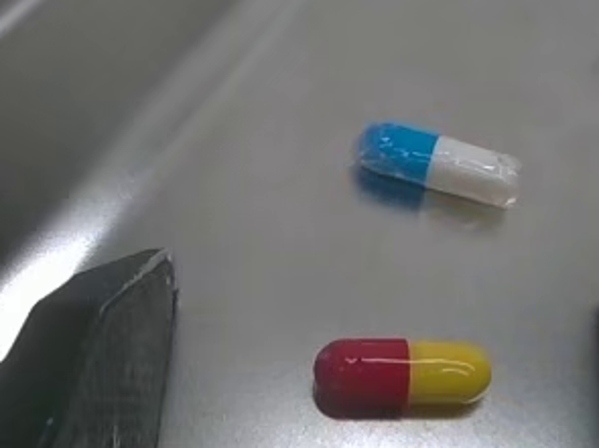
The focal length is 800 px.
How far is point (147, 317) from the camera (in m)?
0.09
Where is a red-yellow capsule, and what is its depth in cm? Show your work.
Pixel: (366, 376)
Endpoints: (315, 377), (490, 377)
Span in the image = 490 − 315 = 175 px
True span ≈ 2.0 cm
Depth = focal length × true span ÷ span in the image = 800 × 2.0 ÷ 175 = 9.1 cm
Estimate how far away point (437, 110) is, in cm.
12.4
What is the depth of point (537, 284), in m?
0.10
